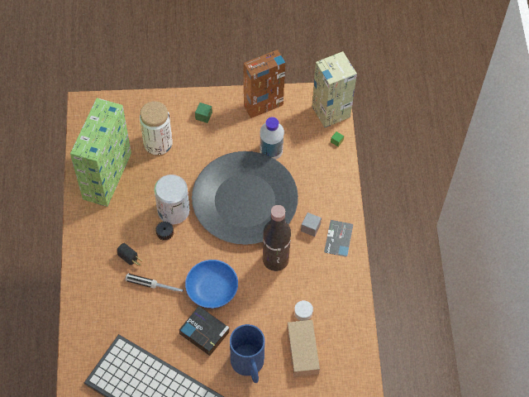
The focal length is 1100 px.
The 3D distance between the bowl at pixel (212, 284) and the cylinder at pixel (303, 310) comes to 0.22 m.
The distance of the box at pixel (101, 151) from the block at pixel (311, 224) is about 0.50 m.
Relative to the camera, the box at pixel (101, 151) sits at a depth of 2.38 m.
The bowl at pixel (212, 284) sits 2.46 m from the camera.
Looking through the camera, the block at pixel (311, 224) is about 2.50 m away.
The camera sees the cylinder at pixel (303, 310) at a depth of 2.41 m.
